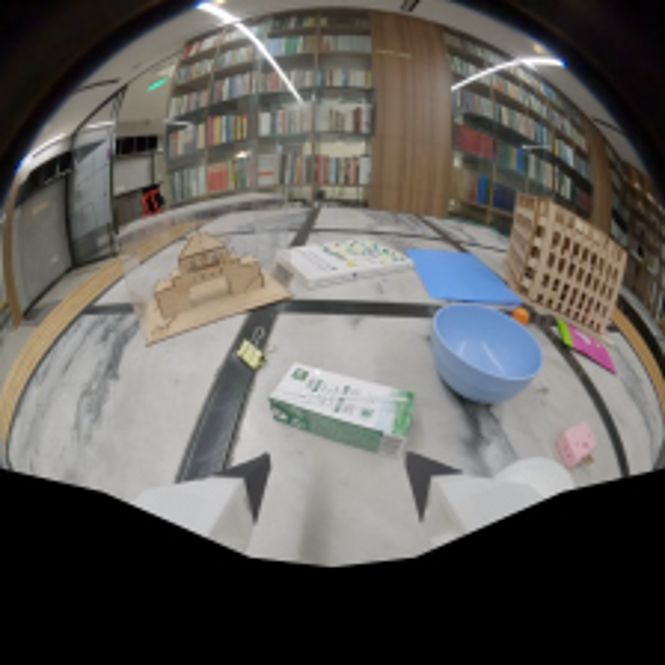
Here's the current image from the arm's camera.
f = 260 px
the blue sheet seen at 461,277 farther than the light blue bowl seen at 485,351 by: 23.8 cm
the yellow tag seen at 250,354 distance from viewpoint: 31.6 cm
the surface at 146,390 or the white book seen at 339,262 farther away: The white book seen at 339,262
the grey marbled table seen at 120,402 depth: 24.2 cm
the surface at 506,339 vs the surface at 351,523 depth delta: 13.4 cm
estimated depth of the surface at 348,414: 21.7 cm
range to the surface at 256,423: 24.7 cm
